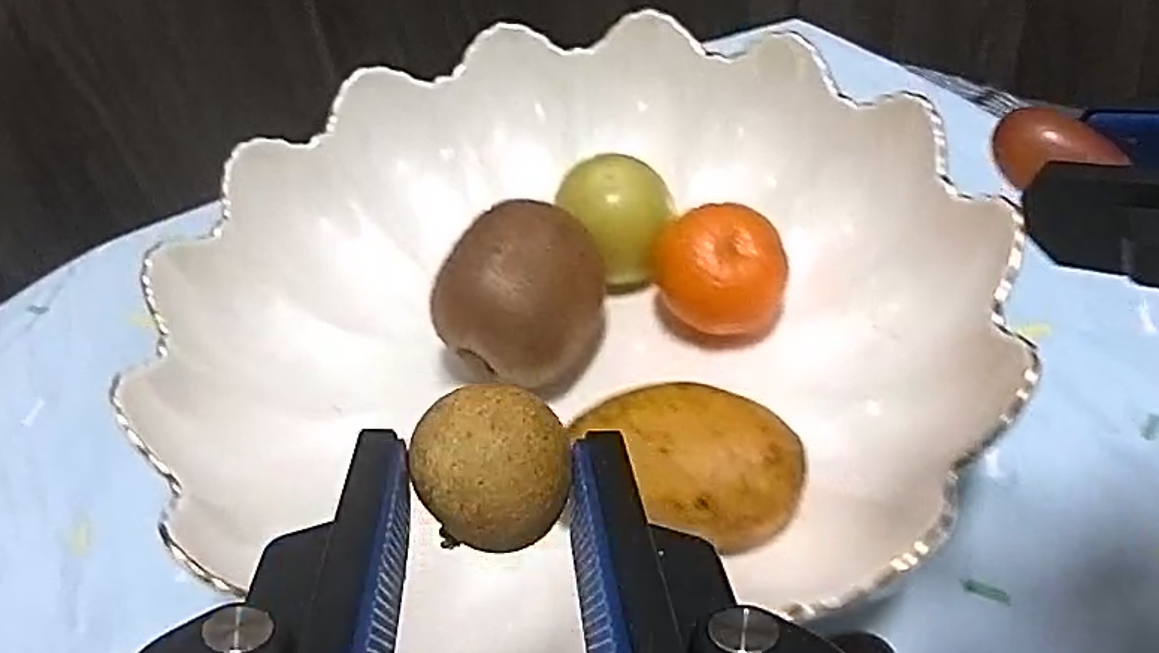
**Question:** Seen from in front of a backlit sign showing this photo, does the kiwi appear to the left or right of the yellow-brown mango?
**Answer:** left

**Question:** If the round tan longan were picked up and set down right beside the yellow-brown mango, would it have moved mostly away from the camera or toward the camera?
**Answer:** away from the camera

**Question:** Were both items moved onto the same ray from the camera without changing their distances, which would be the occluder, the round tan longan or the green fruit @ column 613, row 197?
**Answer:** the round tan longan

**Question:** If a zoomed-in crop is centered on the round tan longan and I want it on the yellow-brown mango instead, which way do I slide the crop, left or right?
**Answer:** right

